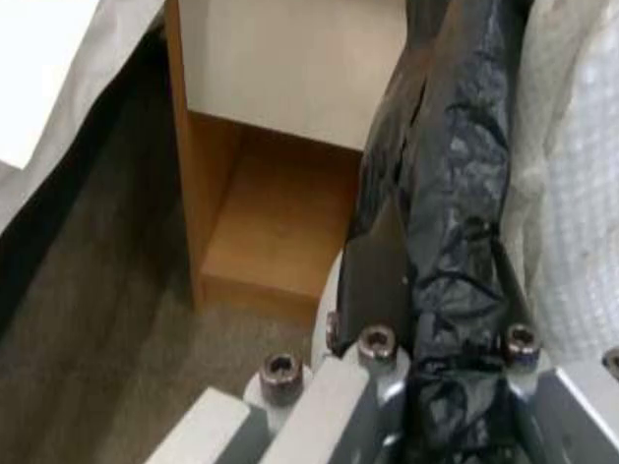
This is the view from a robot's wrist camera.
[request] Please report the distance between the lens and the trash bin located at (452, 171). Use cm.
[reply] Depth: 9.7 centimetres.
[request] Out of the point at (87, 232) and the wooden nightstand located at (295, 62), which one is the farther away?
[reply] Looks like the point at (87, 232).
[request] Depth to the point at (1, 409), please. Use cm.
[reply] It's roughly 62.5 centimetres from the lens.
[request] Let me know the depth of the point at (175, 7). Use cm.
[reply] It's 42.6 centimetres away.
